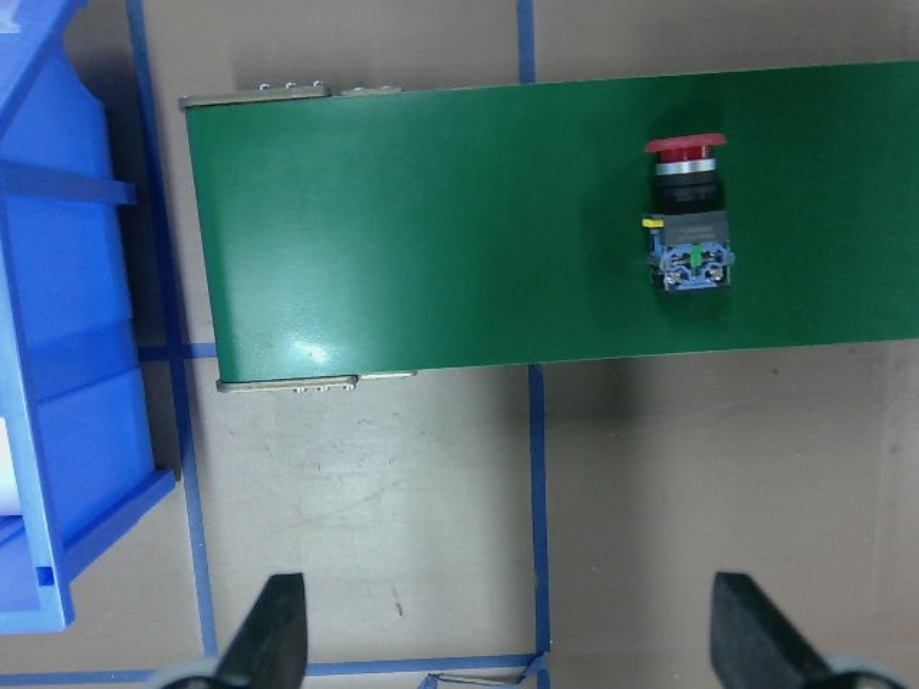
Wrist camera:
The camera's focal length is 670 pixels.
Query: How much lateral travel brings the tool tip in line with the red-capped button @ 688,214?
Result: Compared with the fingertips, the red-capped button @ 688,214 sits off to the side by 10.3 centimeters right.
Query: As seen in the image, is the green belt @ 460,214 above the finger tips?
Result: Yes.
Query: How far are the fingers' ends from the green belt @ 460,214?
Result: Straight-line range from the fingertips to the green belt @ 460,214: 24.0 centimeters.
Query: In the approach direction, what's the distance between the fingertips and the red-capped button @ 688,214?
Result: Along where the gripper points, the separation between its tips and the red-capped button @ 688,214 is 20.1 centimeters.
